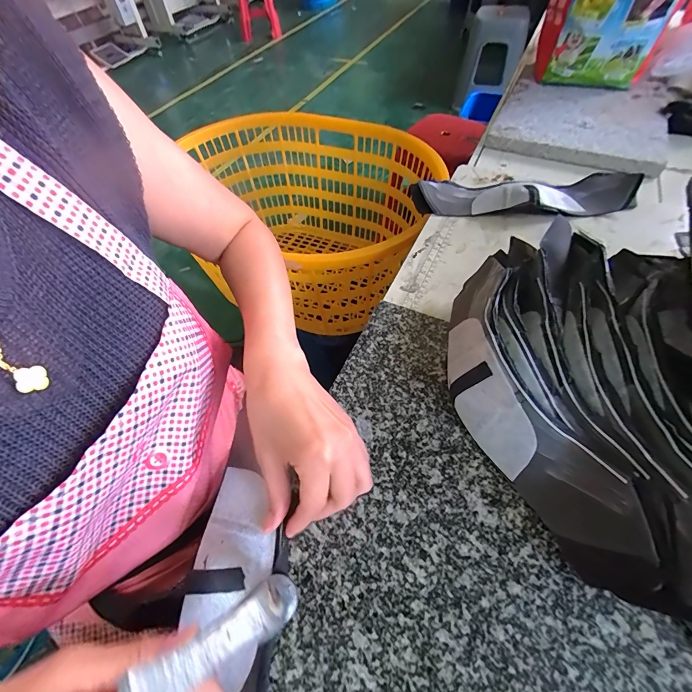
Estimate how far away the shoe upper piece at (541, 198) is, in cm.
50.7
